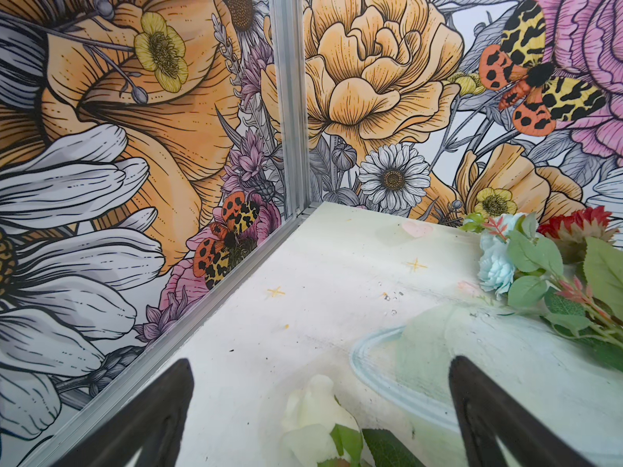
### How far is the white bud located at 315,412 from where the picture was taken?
around 18 cm

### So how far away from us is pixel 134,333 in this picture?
around 32 cm

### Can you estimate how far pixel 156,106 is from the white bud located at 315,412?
around 31 cm

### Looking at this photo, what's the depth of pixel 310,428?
around 17 cm

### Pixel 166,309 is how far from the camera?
around 35 cm

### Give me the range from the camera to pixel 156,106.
around 28 cm

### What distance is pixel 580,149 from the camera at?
around 32 cm

